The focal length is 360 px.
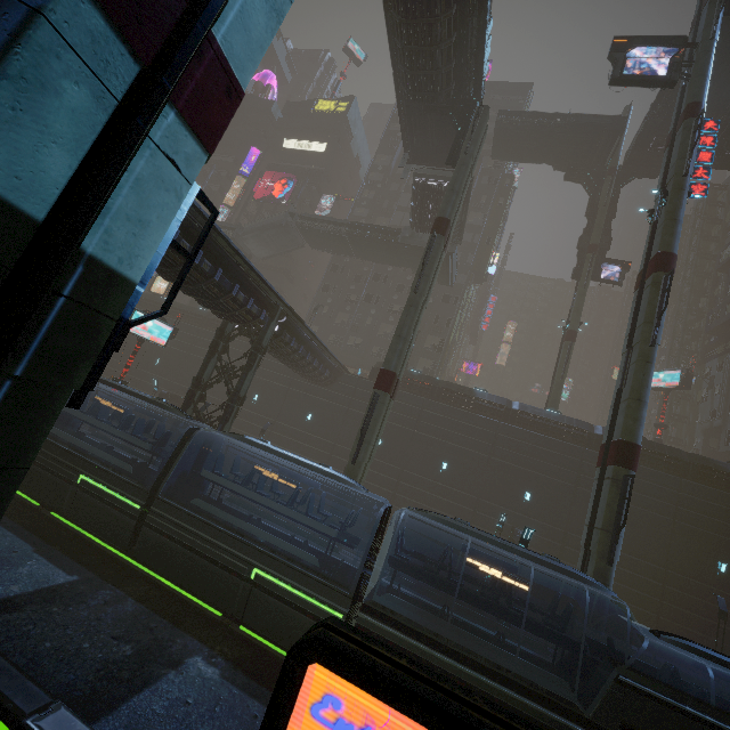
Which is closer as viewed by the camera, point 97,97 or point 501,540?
point 97,97

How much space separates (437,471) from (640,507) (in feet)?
44.8

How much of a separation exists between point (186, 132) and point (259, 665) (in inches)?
558

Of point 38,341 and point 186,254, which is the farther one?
point 186,254

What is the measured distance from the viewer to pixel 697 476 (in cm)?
2492

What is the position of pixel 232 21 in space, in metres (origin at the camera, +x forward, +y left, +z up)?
(4.68, 1.70, 4.41)

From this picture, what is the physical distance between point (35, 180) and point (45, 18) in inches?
51.0

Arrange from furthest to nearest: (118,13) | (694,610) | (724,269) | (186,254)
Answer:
1. (724,269)
2. (694,610)
3. (186,254)
4. (118,13)

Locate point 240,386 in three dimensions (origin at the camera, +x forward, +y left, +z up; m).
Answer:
(19.34, 6.62, -1.12)

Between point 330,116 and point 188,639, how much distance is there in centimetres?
6751

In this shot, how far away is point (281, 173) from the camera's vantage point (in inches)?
2124

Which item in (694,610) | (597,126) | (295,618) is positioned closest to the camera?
(295,618)

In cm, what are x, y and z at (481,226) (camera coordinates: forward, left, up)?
(4669, -1495, 1773)

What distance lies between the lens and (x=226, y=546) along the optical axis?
12273 millimetres

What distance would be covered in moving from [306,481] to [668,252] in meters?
19.0

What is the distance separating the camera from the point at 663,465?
25.7 meters

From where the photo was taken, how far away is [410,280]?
4659 cm

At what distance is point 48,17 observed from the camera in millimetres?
3082

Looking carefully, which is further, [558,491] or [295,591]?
[558,491]

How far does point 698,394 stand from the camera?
150 feet

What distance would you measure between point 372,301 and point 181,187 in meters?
41.0

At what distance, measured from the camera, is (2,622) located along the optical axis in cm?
947

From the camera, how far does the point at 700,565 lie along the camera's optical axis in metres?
23.3
